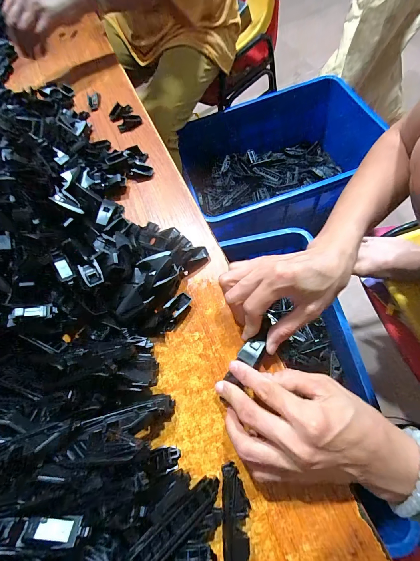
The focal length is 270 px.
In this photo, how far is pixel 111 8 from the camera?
19.34 inches

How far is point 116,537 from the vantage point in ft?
0.600

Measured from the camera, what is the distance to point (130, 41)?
28.48 inches

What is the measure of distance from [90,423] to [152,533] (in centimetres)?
8.9

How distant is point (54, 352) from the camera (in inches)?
10.51

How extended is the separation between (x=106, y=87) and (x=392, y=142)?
47.9 cm

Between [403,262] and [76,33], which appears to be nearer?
[403,262]

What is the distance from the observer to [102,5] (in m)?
0.474

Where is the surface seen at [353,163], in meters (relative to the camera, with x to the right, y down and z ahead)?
(0.556, -0.452, 1.028)

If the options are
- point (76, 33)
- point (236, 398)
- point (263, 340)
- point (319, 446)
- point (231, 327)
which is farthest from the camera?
point (76, 33)

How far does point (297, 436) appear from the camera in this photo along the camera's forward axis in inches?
7.57

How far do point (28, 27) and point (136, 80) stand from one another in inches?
16.93

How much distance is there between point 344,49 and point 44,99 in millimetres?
999

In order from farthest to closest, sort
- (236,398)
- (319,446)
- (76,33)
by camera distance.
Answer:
(76,33) → (236,398) → (319,446)

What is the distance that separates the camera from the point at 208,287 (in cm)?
30.4

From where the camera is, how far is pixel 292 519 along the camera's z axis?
0.703 ft

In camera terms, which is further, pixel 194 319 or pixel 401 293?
pixel 401 293

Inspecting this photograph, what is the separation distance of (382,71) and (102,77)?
2.995 ft

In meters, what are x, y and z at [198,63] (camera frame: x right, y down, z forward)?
(-0.030, -0.551, 0.663)

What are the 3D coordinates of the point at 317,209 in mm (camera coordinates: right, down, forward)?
(333, -221, 827)

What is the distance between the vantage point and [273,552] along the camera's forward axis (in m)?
0.208

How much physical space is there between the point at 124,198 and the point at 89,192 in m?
0.048

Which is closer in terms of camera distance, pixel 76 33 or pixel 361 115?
pixel 76 33
